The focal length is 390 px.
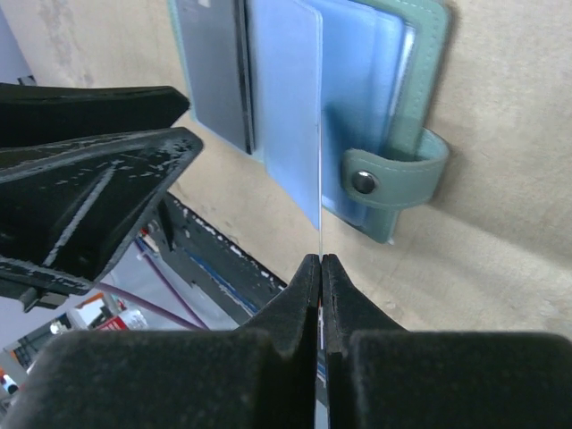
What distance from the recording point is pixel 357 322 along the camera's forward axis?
0.265 feet

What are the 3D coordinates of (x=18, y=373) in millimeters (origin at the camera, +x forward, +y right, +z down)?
(1081, -701, 419)

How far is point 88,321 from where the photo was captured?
1597 mm

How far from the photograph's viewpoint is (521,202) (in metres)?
0.124

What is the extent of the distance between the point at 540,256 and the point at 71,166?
0.176m

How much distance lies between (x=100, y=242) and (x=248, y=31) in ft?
0.375

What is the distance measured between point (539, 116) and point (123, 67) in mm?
305

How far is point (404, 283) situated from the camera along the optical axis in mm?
189

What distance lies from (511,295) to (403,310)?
65 mm

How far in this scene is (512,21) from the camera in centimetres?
10.2

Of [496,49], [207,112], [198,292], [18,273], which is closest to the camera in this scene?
[496,49]

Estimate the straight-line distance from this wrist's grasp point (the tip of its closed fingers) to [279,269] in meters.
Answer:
0.141

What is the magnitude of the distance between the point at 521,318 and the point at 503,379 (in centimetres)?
14.2

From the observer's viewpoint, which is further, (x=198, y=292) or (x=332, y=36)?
(x=198, y=292)

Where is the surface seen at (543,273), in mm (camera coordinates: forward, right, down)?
(129, 92, 21)

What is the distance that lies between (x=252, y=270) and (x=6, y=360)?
1.063 metres

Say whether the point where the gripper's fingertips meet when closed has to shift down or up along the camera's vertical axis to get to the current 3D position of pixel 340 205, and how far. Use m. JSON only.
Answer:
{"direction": "up", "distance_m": 0.022}

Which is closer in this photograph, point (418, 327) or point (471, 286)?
point (471, 286)

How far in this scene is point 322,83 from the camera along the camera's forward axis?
0.500 feet

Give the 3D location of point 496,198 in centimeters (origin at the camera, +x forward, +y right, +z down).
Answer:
(13.0, 7.4, -0.6)

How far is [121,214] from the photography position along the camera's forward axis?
17.9cm

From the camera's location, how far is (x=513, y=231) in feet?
0.429

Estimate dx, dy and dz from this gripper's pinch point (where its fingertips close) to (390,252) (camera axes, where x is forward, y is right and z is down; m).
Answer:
(0.037, 0.037, 0.001)

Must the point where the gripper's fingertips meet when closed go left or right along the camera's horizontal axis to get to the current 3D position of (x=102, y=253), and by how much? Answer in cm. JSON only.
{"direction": "left", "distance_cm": 9.6}

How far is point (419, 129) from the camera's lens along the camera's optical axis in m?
0.137

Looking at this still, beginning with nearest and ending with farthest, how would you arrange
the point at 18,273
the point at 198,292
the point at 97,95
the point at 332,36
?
the point at 332,36
the point at 18,273
the point at 97,95
the point at 198,292

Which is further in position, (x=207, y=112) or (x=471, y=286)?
(x=207, y=112)
